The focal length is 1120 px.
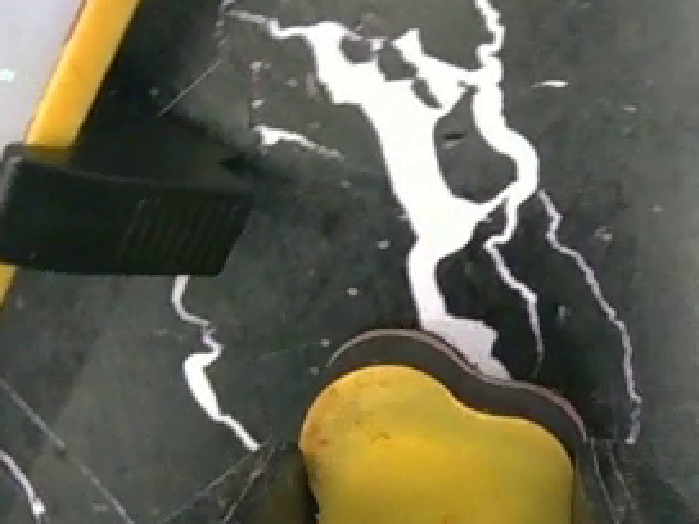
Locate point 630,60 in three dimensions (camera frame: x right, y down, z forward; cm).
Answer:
(3.6, -2.6, 14.0)

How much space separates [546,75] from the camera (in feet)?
0.468

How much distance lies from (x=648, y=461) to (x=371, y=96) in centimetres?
6.4

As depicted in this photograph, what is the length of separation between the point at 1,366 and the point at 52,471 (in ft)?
0.058

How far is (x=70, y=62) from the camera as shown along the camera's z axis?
0.123m

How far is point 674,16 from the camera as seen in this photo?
0.452ft

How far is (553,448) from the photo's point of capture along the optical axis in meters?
0.134

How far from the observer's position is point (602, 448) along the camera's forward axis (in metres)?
0.133

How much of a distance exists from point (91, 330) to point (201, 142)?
3.5 centimetres

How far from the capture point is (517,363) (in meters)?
0.154

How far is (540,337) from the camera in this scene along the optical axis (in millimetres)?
152

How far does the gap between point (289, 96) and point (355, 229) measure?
0.020 meters

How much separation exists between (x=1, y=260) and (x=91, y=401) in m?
0.050

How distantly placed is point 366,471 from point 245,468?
1.4 centimetres

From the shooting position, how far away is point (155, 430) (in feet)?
0.548

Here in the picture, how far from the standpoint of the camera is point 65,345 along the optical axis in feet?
0.544

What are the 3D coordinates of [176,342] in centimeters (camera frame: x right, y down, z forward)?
(-2.4, 1.2, 16.3)

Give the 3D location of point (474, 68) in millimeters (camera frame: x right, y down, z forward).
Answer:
(16, -25, 144)
